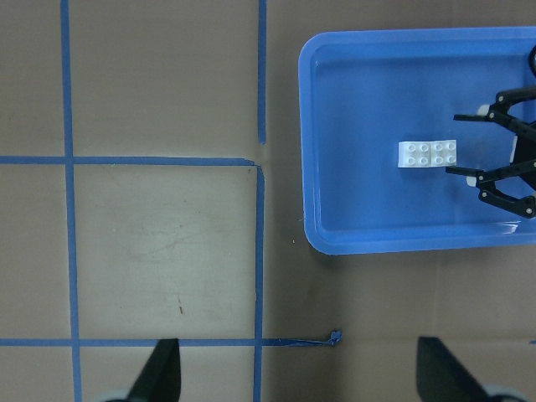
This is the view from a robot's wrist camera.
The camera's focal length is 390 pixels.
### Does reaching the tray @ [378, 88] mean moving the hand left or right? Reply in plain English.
Horizontally, the tray is offset from the gripper to the right.

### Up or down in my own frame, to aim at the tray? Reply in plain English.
In my own camera frame, to point at the tray I have to go up.

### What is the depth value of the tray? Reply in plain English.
The tray lies at roughly 493 mm from the camera.

